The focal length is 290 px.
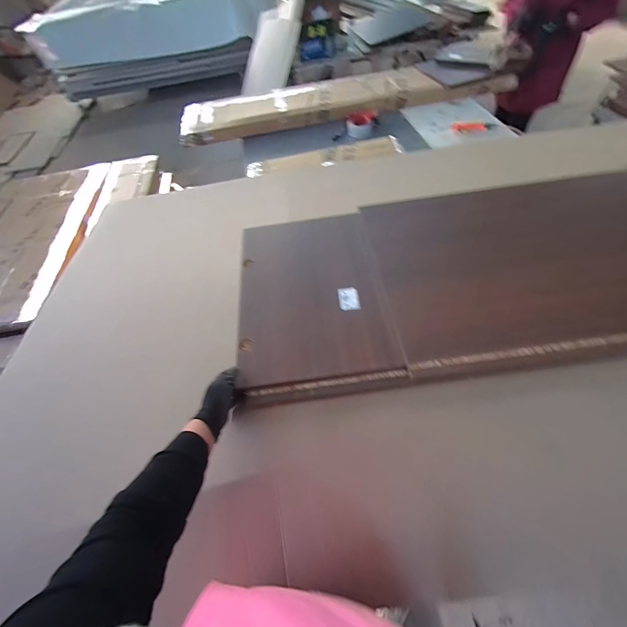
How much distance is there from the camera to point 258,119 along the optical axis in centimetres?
154.1

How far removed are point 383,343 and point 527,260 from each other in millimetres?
629

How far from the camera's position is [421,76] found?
1545 millimetres

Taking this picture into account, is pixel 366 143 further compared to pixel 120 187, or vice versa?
pixel 120 187

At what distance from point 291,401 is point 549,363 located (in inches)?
21.61

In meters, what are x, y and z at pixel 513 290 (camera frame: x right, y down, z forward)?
(0.632, -0.074, 0.904)

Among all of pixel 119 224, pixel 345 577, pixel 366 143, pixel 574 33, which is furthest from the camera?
pixel 574 33

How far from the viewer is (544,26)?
4.896 ft

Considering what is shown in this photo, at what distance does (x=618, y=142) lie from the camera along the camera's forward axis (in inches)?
56.17

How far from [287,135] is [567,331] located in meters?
1.580

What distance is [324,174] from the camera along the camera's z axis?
1185mm

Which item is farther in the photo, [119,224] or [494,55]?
[494,55]

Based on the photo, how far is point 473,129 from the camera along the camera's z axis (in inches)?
50.86

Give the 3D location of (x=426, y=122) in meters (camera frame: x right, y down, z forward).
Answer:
(0.541, -0.916, 1.373)

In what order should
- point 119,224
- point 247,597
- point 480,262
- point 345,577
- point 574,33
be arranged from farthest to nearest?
point 574,33, point 119,224, point 480,262, point 345,577, point 247,597

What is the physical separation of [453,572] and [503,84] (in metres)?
2.075

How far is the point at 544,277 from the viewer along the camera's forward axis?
33.51 inches

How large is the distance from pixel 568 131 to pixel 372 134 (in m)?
1.083

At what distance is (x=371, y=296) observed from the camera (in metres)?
0.686

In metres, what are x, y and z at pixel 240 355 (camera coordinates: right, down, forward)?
(-0.157, 0.089, 0.615)

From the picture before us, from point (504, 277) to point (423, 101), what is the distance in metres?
1.205

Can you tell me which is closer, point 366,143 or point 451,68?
point 366,143

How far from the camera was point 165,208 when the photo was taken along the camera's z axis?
3.907 ft
